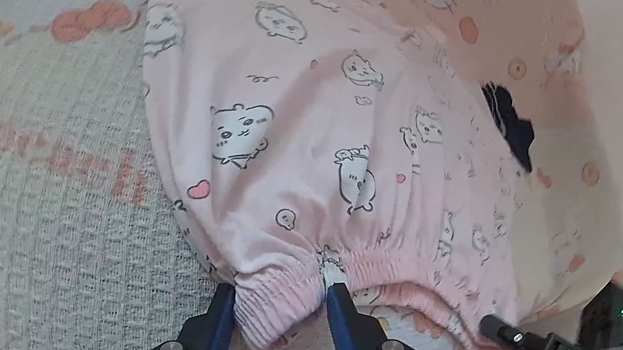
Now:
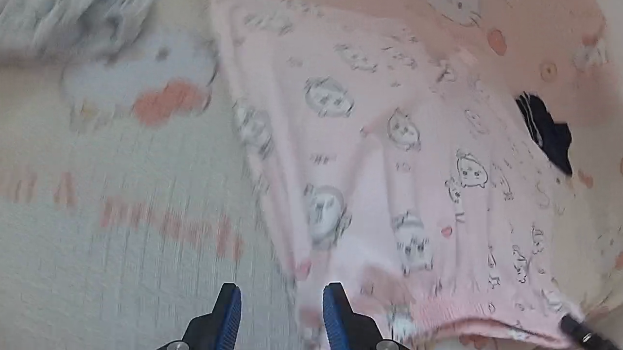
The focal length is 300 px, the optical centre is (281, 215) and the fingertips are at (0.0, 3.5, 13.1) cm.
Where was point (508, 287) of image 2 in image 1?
[460, 260]
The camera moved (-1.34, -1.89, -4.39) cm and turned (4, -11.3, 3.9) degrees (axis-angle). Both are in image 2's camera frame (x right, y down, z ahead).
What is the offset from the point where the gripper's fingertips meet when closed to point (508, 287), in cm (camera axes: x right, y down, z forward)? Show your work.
Same point in image 1: (460, 260)
Lens distortion: too large to triangulate
Estimated depth ≈ 22.4 cm
Right of the camera ≈ 22.2 cm
Down from the camera ≈ 7.1 cm
From the fingertips = (right, down, depth) - fingertips = (22.2, 7.1, 22.4) - (0.0, 3.5, 13.1) = (22.2, 3.6, 9.3) cm
Between the fingers? no
